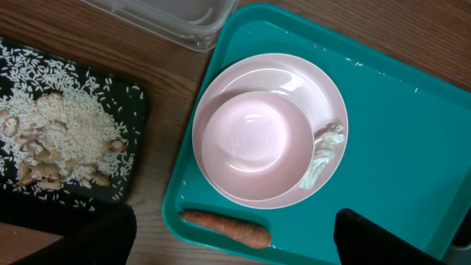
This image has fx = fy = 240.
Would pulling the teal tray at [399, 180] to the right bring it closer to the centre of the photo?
No.

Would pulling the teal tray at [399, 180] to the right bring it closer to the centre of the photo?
No.

